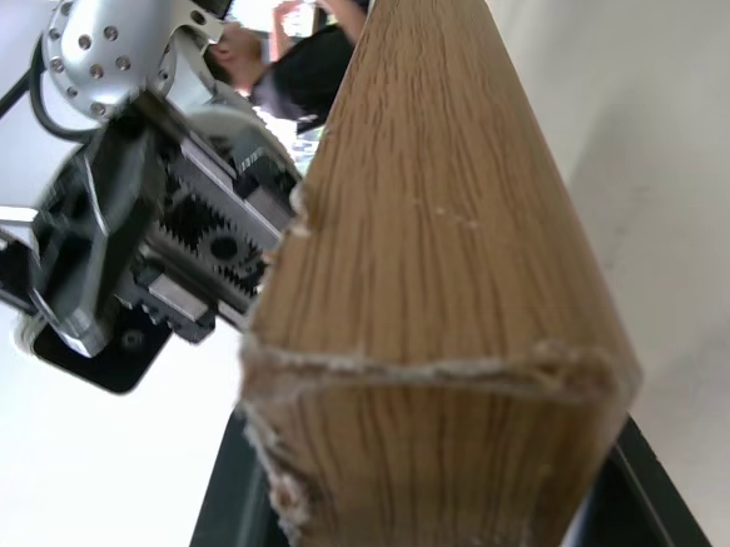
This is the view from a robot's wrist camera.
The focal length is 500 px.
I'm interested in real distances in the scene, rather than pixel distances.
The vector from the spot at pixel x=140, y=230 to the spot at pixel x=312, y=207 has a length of 78 mm.
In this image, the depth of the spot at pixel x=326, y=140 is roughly 79 mm.
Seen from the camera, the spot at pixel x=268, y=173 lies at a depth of 159 mm.
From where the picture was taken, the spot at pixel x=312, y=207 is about 74 mm away.
